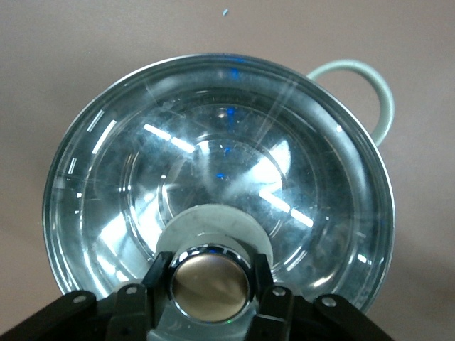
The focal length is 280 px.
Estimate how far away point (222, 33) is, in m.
0.291
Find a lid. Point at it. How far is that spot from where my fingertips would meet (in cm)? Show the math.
Where the fingertips would meet: pixel (212, 277), depth ≈ 16.4 cm
Lid: pixel (236, 131), depth ≈ 26.7 cm
Ahead = object depth - fingertip depth = 26.7 - 16.4 = 10.3 cm
Right of the fingertips ≈ 1.7 cm
Down from the fingertips ≈ -10.3 cm
Total distance = sqrt(ahead^2 + right^2 + down^2) = sqrt(10.3^2 + 1.7^2 + (-10.3)^2) = 14.7 cm
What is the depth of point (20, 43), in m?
0.297
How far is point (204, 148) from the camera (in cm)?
28.0
